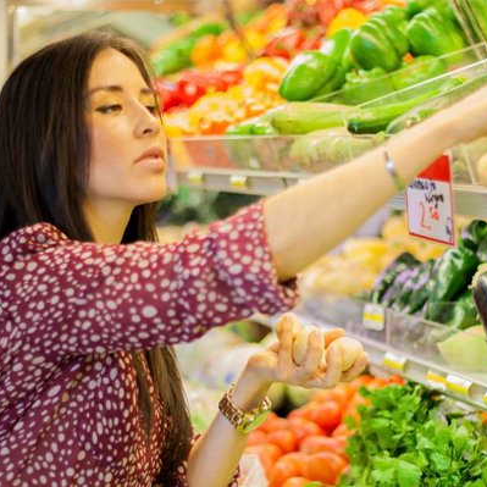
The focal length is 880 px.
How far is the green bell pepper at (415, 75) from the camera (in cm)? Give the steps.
Edge pixels: (391, 82), (443, 61)
Actual size: about 14.8 cm
Size in pixels = sqrt((443 - 391)^2 + (82 - 61)^2) = 56 px
Depth = focal length * actual size / size in pixels = 880 * 14.8 / 56 = 232.6 cm
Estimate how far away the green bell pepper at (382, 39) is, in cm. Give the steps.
Edge pixels: (349, 43), (408, 43)
Actual size: about 16.9 cm
Size in pixels = 408 - 349 = 59 px
Depth = focal length * actual size / size in pixels = 880 * 16.9 / 59 = 252.1 cm
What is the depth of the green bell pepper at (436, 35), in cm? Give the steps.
Edge pixels: (407, 40), (465, 40)
Actual size: about 16.0 cm
Size in pixels = 465 - 407 = 58 px
Depth = focal length * actual size / size in pixels = 880 * 16.0 / 58 = 242.8 cm
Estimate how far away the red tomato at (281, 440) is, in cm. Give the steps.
Edge pixels: (267, 433), (295, 449)
Actual size: about 10.0 cm
Size in pixels = sqrt((295 - 267)^2 + (449 - 433)^2) = 32 px
Depth = focal length * actual size / size in pixels = 880 * 10.0 / 32 = 275.0 cm
